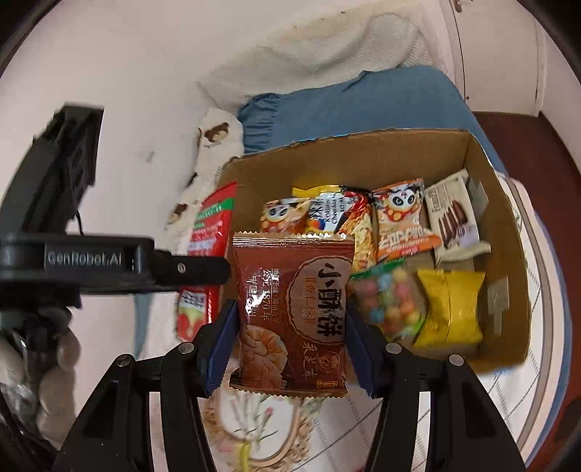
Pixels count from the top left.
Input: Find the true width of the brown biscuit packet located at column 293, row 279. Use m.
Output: roughly 0.052 meters
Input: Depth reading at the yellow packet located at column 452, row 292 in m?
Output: I'd estimate 0.174 meters.
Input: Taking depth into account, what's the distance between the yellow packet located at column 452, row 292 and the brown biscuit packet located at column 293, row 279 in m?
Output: Around 0.173 meters.
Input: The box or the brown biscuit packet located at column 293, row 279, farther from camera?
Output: The box is the more distant one.
